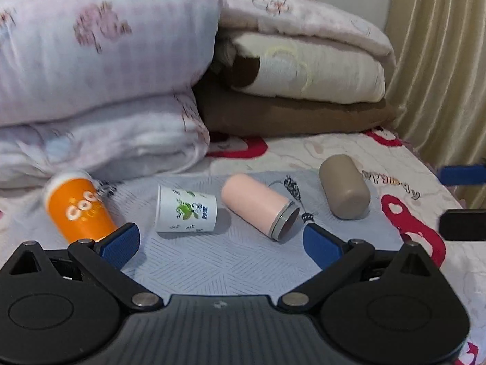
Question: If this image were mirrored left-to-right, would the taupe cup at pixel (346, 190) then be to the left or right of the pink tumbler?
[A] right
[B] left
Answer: B

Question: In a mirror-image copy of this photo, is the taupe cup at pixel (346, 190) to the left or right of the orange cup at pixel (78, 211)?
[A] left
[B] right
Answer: A

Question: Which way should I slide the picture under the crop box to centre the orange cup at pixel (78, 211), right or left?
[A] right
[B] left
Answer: A

